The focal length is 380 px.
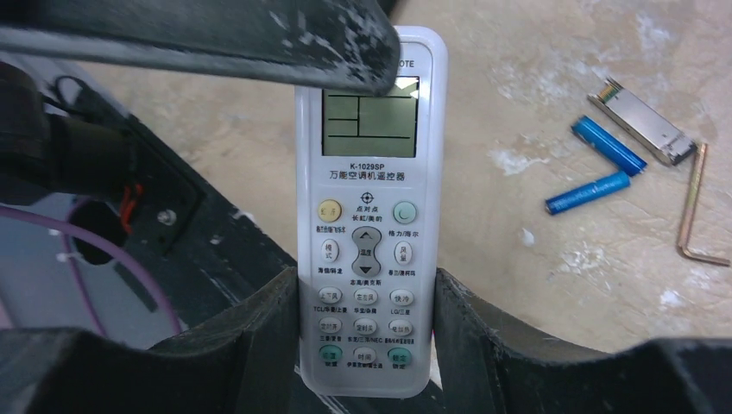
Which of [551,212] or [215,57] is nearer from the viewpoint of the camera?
[215,57]

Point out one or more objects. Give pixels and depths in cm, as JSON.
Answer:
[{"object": "white remote control", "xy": [369, 216], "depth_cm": 12.4}]

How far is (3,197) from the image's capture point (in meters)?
0.258

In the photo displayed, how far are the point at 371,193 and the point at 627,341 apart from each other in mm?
177

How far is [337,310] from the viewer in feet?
0.426

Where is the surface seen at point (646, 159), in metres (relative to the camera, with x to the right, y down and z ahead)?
(0.150, -0.029, 0.203)

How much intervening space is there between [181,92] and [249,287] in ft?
0.604

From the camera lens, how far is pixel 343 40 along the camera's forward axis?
0.074m

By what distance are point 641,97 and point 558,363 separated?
0.217 metres

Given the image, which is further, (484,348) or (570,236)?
(570,236)

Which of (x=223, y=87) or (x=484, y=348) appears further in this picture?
(x=223, y=87)

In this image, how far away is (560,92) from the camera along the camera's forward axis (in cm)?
22.1

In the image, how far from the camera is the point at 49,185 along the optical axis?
0.271m

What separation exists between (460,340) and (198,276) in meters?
0.270

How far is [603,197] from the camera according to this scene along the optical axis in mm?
209

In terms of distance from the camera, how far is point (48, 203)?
39.0cm

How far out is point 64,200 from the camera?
1.249 ft

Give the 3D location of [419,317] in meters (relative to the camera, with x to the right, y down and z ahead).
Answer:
(0.016, 0.037, 0.130)
